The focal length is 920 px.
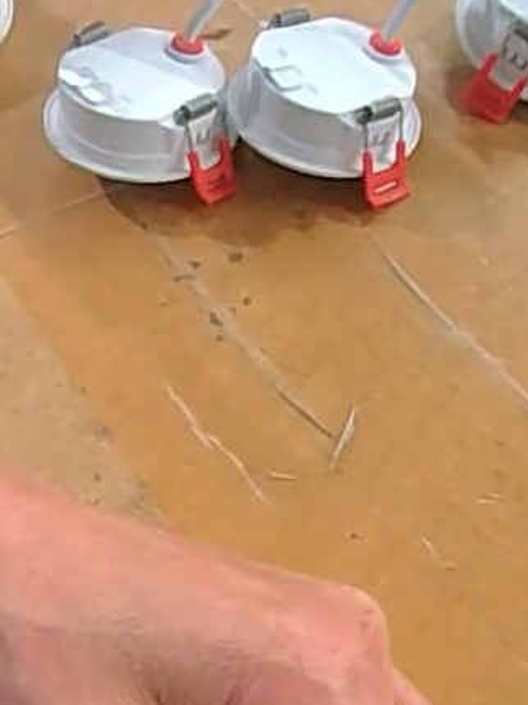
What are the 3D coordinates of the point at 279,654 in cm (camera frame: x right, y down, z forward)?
(0.3, 5.1, 15.2)

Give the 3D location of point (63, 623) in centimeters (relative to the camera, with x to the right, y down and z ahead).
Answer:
(-3.6, 5.0, 16.5)

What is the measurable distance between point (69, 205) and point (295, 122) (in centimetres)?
9.1

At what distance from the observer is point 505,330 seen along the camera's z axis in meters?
0.31

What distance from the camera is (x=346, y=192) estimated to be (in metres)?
0.34

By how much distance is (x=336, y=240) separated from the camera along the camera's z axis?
33.6 centimetres

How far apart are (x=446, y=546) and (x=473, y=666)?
0.04 metres

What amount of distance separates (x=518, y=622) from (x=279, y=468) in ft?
0.28

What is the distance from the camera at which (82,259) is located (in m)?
0.34

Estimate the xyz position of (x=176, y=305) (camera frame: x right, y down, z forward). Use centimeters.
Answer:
(-3.1, -1.6, 32.5)

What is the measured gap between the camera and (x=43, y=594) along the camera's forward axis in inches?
6.68

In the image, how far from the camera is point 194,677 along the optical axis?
15.5cm

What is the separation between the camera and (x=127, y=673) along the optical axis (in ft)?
0.52

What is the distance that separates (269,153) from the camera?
338 millimetres

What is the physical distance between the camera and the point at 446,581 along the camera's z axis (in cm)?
26.4

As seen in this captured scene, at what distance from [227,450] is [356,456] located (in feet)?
0.14

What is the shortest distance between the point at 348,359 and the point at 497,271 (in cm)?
6.4

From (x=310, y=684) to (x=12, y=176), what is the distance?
26.8 cm
